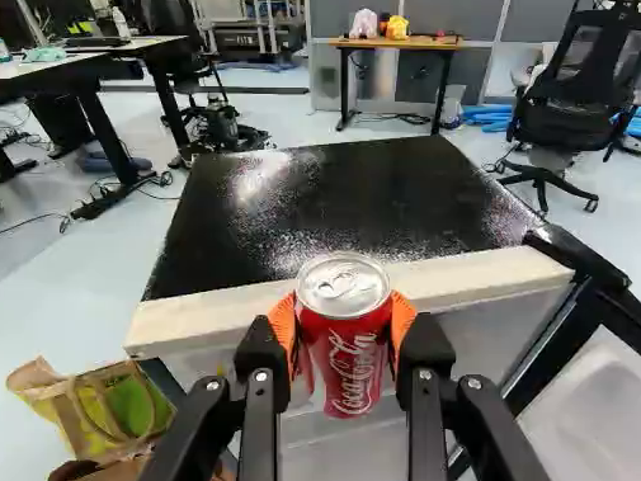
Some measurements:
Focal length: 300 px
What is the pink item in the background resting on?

A wooden-topped table

I wonder if the red can at x=347, y=364 is further away from the camera than the wooden-topped table at x=444, y=46.

No

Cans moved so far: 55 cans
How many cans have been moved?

55 cans

How far into the scene is the point at x=543, y=343, counting from the camera?

Approximately 35.0 cm

Please tell me the depth of the black office chair at x=581, y=80 as seen from the camera.

Approximately 135.4 cm

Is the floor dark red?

No, the floor is a pale colour.

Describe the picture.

A gripper holds a red Coca-Cola can in front of a shiny black table, with desks and office chairs in the room behind.

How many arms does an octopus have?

Eight arms

